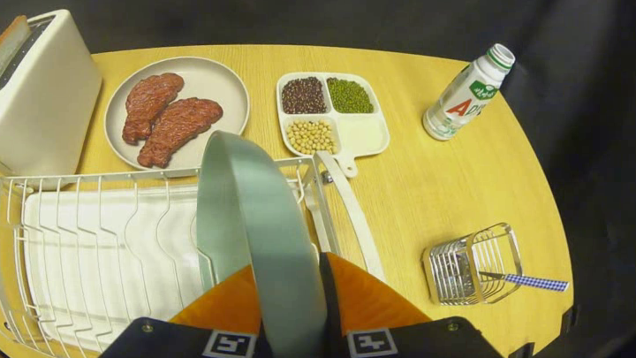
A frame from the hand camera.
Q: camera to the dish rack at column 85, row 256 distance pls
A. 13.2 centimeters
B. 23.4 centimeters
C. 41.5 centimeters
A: B.
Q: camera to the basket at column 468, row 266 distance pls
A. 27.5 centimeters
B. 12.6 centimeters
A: A.
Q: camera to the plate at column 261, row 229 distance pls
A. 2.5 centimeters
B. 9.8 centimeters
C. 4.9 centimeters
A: B.
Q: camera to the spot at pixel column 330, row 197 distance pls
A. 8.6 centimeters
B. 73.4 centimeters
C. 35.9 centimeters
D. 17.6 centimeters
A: C.
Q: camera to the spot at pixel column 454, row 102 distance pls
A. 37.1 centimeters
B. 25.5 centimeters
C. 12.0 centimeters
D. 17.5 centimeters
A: A.
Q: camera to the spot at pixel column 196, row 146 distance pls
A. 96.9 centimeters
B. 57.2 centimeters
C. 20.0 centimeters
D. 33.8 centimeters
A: D.
